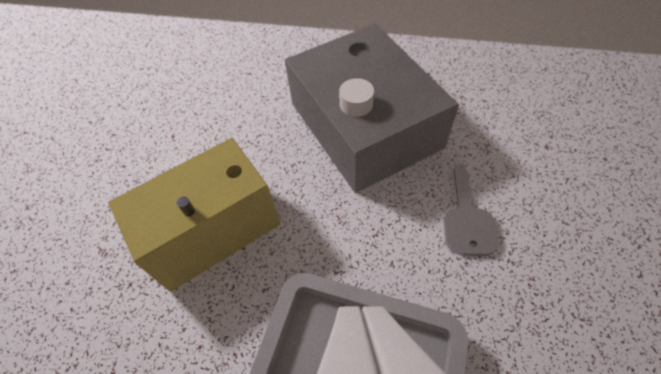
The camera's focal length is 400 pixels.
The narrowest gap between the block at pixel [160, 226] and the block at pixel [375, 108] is 4.5 cm.
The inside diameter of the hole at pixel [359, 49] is 1.3 cm.
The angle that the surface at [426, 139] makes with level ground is 90°.
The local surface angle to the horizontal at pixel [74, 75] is 0°.
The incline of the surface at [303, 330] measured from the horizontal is 0°.
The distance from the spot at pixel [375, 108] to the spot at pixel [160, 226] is 11.8 cm.
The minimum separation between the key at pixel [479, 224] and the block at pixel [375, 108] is 1.4 cm.
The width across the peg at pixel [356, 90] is 1.7 cm.
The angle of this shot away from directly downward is 33°.
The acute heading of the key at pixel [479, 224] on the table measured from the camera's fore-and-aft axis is 7°.
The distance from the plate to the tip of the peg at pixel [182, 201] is 0.8 cm.
